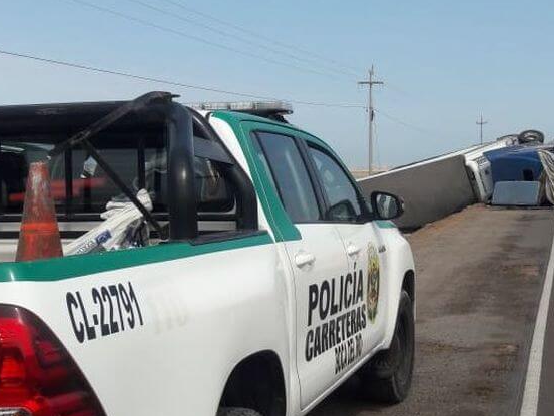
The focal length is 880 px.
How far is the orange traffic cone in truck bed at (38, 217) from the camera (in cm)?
319.5
